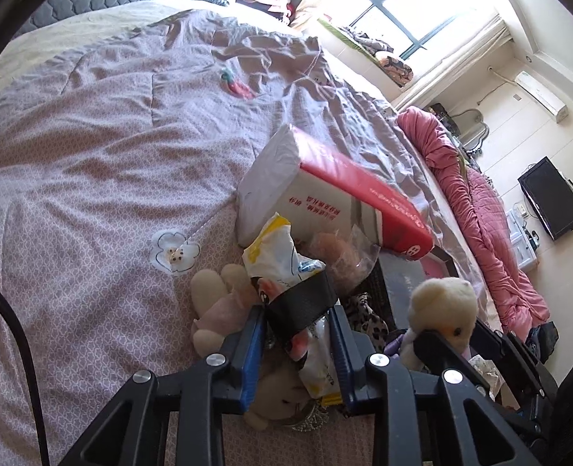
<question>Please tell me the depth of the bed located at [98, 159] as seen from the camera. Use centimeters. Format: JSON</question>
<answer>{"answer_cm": 14.2}</answer>
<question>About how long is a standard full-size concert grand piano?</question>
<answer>A concert grand piano is about 2.7 metres (9 feet) long.</answer>
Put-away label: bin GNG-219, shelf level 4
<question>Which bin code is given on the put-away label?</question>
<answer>The bin code is GNG-219.</answer>
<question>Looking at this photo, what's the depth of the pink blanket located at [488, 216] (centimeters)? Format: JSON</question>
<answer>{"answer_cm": 83.4}</answer>
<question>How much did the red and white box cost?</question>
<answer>Can't tell from the photo.</answer>
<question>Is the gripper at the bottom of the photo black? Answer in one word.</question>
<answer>Yes</answer>
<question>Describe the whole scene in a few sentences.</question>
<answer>A black gripper reaches over a bed covered with a wrinkled greyish-mauve sheet, with a colourful wrapper between its jaws. Around it are soft toys, a red and white box and other small items. Behind the bed are a bright pink padded cover, a pale tiled wall or floor and a window.</answer>
